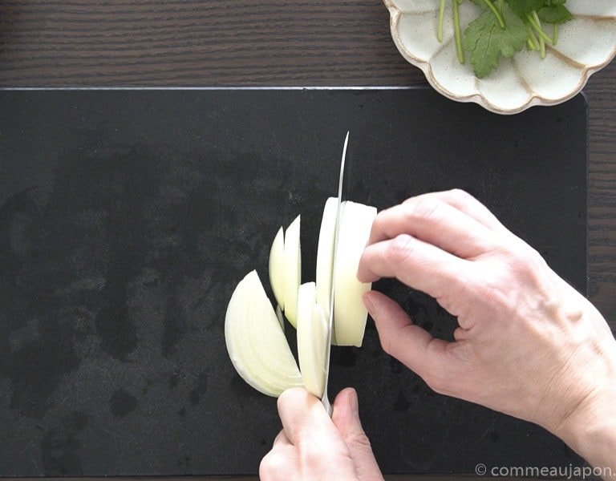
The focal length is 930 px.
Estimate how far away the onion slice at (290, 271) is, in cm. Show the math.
Endpoints: (294, 219), (294, 327)
Real size ≈ 5.8 cm
Size in pixels = 327 − 219 = 108 px
Depth = focal length × real size / size in pixels = 930 × 5.8 / 108 = 49.9 cm
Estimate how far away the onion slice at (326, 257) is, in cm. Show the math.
Endpoints: (332, 197), (323, 312)
Real size ≈ 5.9 cm
Size in pixels = √((332 − 323)² + (312 − 197)²) = 115 px
Depth = focal length × real size / size in pixels = 930 × 5.9 / 115 = 47.7 cm
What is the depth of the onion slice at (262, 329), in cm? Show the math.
Endpoints: (234, 291), (279, 396)
Real size ≈ 6.2 cm
Size in pixels = √((279 − 234)² + (396 − 291)²) = 114 px
Depth = focal length × real size / size in pixels = 930 × 6.2 / 114 = 50.6 cm
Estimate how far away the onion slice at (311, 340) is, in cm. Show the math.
Endpoints: (312, 282), (311, 394)
Real size ≈ 5.5 cm
Size in pixels = √((312 − 311)² + (394 − 282)²) = 112 px
Depth = focal length × real size / size in pixels = 930 × 5.5 / 112 = 45.7 cm
